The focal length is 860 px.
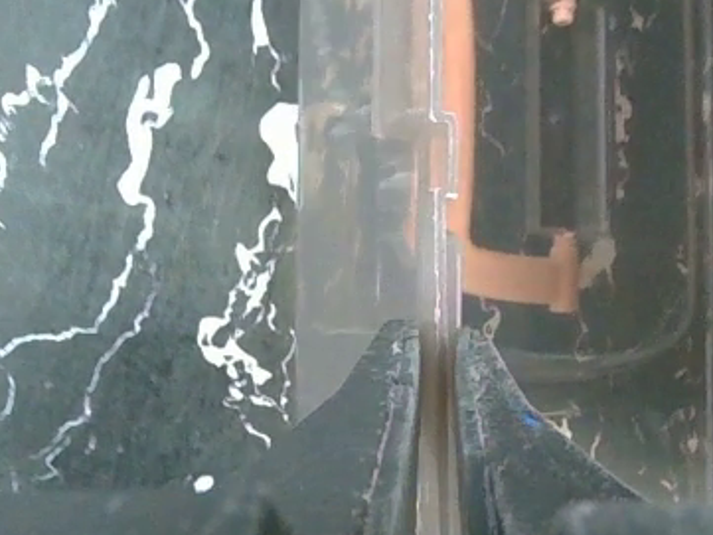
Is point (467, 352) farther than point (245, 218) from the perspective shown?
No

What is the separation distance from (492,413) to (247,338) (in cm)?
22.4

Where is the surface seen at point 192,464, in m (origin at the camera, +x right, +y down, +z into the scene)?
(-0.057, 0.070, 0.315)

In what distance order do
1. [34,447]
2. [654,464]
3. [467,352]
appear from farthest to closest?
1. [654,464]
2. [34,447]
3. [467,352]

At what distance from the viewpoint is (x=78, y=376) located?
1.024ft

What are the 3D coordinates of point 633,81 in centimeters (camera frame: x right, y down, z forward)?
(11.3, -7.6, 33.7)

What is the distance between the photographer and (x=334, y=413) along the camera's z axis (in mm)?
103

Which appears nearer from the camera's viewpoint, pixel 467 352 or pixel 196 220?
pixel 467 352

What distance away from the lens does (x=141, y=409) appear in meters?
0.31

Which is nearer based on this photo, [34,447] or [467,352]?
[467,352]

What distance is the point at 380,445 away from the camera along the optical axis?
93 millimetres

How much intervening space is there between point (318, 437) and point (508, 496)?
26 millimetres

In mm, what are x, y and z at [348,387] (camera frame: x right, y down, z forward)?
(-1, 16, 112)

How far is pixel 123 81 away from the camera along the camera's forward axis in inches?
12.44

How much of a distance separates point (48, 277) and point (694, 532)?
1.000 feet

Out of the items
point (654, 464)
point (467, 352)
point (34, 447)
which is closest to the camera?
point (467, 352)

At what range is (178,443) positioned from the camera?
31.5cm

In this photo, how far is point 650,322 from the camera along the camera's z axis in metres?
0.34

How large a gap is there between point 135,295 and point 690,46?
0.790 ft

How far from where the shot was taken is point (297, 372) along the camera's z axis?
312 mm

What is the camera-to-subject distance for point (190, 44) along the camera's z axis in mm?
319

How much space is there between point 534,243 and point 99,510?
0.31 meters

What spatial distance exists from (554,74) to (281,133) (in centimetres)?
11.1
